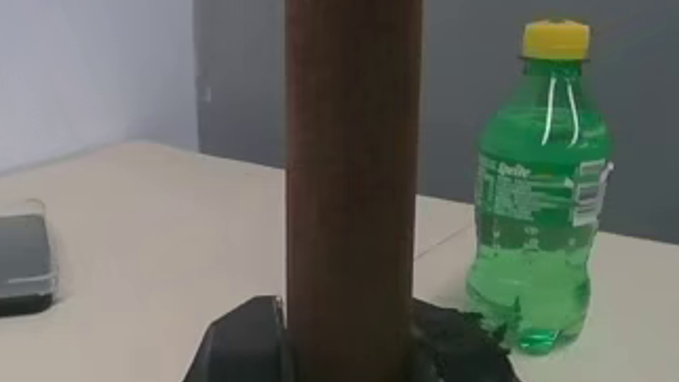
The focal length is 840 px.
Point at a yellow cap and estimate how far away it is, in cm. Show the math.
Position in the image: (549, 39)
Edges: (524, 41), (589, 41)
Span in pixels = 589 - 524 = 65 px
Physical span ≈ 2.9 cm
Depth = focal length · physical span / span in pixels = 840 · 2.9 / 65 = 37.5 cm
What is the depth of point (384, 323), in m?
0.078
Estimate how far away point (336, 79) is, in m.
0.072
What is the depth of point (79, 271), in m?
0.547
